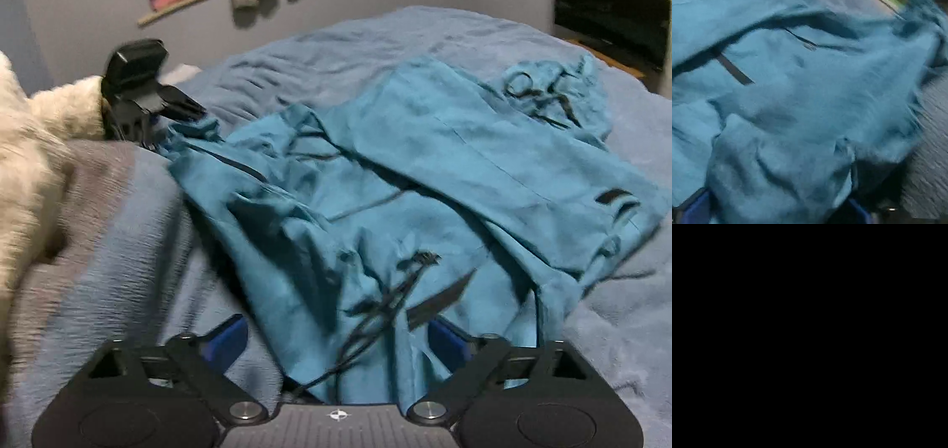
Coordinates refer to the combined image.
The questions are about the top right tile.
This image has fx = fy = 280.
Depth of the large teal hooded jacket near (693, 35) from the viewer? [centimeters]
Approximately 32.8 cm
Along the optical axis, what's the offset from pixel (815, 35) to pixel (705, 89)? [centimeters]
Approximately -10.3 cm
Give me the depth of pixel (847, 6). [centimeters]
Approximately 63.6 cm
